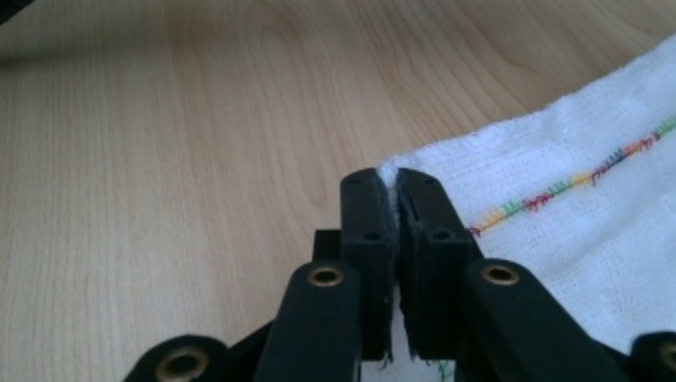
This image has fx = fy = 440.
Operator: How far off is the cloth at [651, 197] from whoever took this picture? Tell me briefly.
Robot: 7.1 inches, roughly.
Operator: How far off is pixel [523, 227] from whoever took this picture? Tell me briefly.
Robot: 6.4 inches, roughly.
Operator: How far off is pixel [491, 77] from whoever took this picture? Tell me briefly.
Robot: 8.5 inches, roughly.
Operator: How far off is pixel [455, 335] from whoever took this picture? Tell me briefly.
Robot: 3.1 inches, roughly.
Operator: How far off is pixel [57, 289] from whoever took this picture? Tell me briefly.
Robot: 5.6 inches, roughly.
